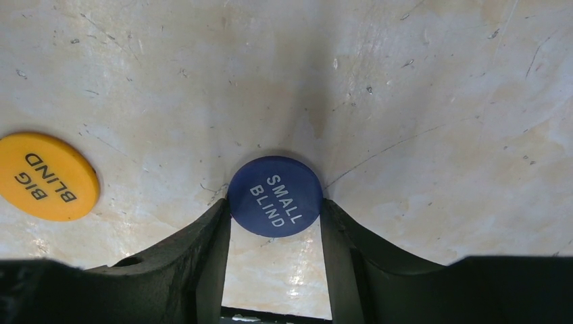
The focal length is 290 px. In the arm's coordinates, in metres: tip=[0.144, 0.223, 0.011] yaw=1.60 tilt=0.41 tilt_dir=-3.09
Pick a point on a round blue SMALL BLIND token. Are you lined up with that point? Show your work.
Round blue SMALL BLIND token: at (275, 190)
Spot straight below the gripper: (278, 204)
Offset right in the image ≈ -0.002 m
Offset up in the image ≈ 0.012 m
Image right, in the arm's axes = (cos(yaw), sin(yaw)) = (cos(1.60), sin(1.60)) = (-0.029, 1.000)
Image up, in the arm's axes = (-sin(yaw), cos(yaw)) = (-1.000, -0.029)
Move = offset right · image right + offset up · image up = -0.002 · (-0.029, 1.000) + 0.012 · (-1.000, -0.029) = (-0.012, -0.002) m
New position = tip + move = (0.144, 0.223) + (-0.012, -0.002) = (0.132, 0.221) m
Distance to move = √((-0.012)² + (-0.002)²) = 0.012 m
Lined up (within 0.02 m)? 0.012 < 0.02, so yes
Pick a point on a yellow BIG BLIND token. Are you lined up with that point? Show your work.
Yellow BIG BLIND token: at (48, 178)
Spot straight below the gripper: (278, 204)
Offset right in the image ≈ -0.110 m
Offset up in the image ≈ 0.017 m
Image right, in the arm's axes = (cos(yaw), sin(yaw)) = (cos(1.60), sin(1.60)) = (-0.029, 1.000)
Image up, in the arm's axes = (-sin(yaw), cos(yaw)) = (-1.000, -0.029)
Move = offset right · image right + offset up · image up = -0.110 · (-0.029, 1.000) + 0.017 · (-1.000, -0.029) = (-0.014, -0.110) m
New position = tip + move = (0.144, 0.223) + (-0.014, -0.110) = (0.130, 0.113) m
Distance to move = √((-0.014)² + (-0.110)²) = 0.111 m
Lined up (within 0.02 m)? 0.111 ≥ 0.02, so no
